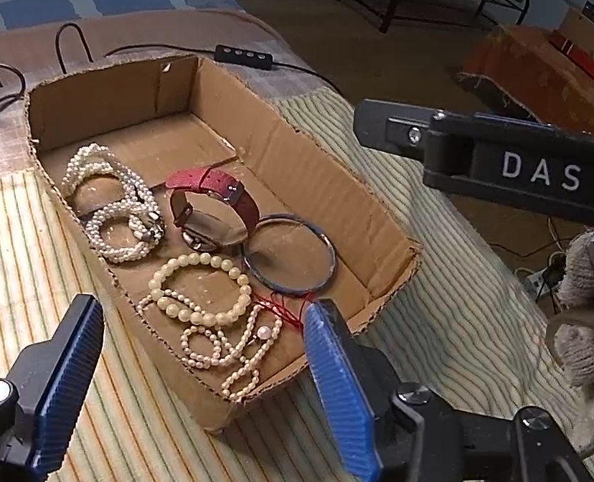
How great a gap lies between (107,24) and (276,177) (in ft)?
1.099

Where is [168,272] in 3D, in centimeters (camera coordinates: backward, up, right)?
(-27.5, -2.1, -8.2)

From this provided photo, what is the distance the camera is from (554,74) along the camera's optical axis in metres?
1.305

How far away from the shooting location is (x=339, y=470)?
0.241 meters

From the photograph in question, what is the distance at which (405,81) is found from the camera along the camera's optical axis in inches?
57.83

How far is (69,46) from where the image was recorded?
419 mm

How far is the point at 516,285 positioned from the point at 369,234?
0.205 meters

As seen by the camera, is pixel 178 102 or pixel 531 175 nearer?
pixel 531 175

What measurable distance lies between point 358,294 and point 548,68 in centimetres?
146.5

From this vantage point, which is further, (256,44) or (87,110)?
(256,44)

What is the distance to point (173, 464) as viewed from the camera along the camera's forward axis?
21.1 cm

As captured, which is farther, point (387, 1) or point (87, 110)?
point (387, 1)

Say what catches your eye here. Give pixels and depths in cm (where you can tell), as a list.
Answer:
- thin pearl necklace [235, 348]
- open cardboard box [379, 211]: 30.3 cm
- cream bead bracelet [199, 290]
- red-strap watch [210, 208]
- metal bangle [290, 254]

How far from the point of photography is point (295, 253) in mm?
322

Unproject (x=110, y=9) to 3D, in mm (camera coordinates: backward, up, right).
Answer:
(-530, 332, -257)

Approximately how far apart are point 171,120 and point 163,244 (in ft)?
0.461

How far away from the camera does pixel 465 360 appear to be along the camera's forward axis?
0.327 metres

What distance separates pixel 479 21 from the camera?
2.553 meters
